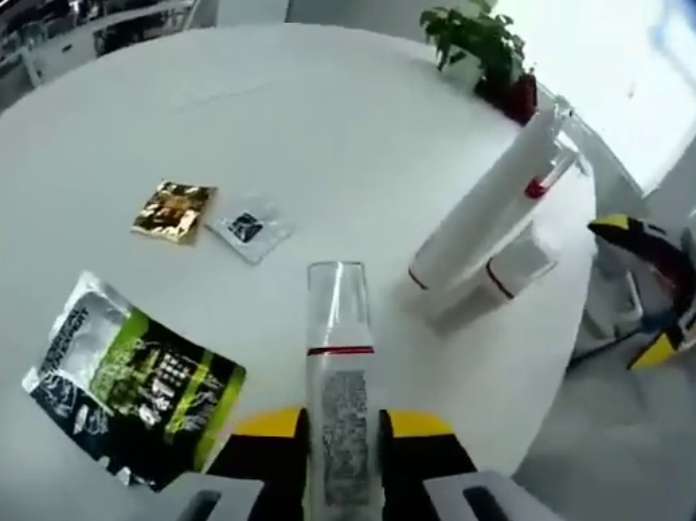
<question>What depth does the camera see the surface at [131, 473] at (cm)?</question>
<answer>10.0</answer>
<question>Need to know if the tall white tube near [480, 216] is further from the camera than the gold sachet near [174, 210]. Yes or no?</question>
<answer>No</answer>
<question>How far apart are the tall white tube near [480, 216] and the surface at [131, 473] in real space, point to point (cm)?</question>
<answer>26.4</answer>
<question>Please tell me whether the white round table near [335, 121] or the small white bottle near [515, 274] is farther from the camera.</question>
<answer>white round table</answer>
